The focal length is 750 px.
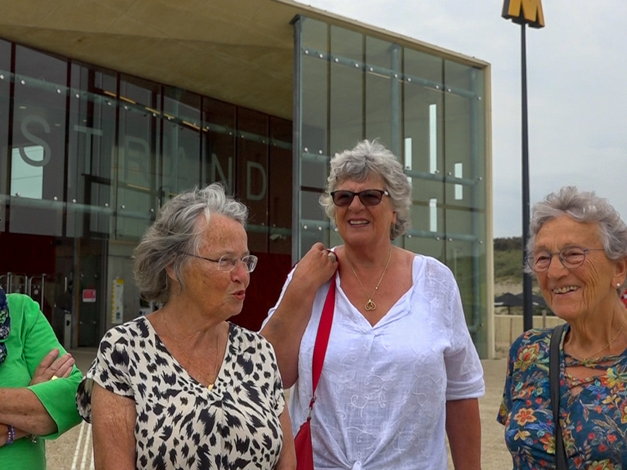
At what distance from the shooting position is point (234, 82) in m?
17.2

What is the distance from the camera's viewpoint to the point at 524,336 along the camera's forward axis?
2733mm

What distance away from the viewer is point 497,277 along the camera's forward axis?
4875cm

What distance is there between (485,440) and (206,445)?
6.96 metres

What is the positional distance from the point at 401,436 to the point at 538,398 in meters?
0.47

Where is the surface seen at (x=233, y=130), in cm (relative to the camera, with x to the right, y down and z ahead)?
(-198, -258, 1849)

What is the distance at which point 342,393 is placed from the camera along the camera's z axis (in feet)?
8.74

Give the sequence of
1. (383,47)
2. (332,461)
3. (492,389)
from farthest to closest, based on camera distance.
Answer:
(383,47) → (492,389) → (332,461)

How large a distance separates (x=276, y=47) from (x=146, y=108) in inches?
127

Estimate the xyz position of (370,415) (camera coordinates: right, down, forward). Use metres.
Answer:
(0.20, 0.63, 2.64)

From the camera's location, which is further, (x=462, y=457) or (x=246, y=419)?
(x=462, y=457)

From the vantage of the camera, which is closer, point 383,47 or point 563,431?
point 563,431

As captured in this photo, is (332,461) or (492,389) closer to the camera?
(332,461)

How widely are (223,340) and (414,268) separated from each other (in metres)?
0.82

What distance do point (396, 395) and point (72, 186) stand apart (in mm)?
13154

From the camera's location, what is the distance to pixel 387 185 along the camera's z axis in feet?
9.54

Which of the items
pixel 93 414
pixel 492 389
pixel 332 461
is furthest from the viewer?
pixel 492 389

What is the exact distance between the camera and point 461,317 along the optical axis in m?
2.93

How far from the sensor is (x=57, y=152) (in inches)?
571

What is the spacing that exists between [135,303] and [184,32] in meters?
7.31

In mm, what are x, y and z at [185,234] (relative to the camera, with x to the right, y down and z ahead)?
(-422, -2, 2467)

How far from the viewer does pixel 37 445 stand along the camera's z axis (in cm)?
248

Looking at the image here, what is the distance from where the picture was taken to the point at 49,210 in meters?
14.3
